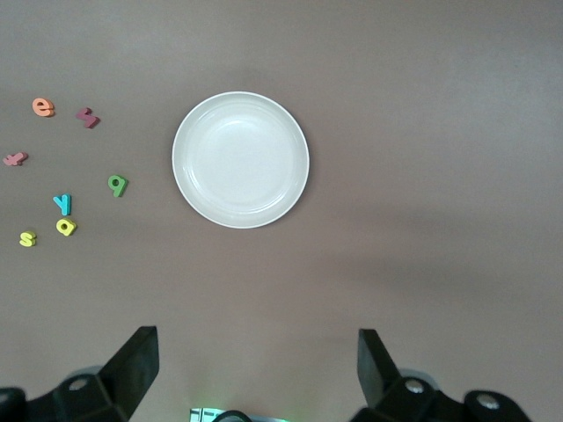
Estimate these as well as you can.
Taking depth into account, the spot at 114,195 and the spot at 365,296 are 44 cm apart.
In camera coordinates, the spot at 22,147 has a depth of 52 cm.
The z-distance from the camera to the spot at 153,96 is 50 cm.
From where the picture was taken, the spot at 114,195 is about 54 cm away.
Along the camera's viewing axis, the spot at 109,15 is 47 cm out.
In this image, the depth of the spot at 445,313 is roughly 58 cm.
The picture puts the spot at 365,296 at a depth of 57 cm.
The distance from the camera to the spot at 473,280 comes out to 56 cm.
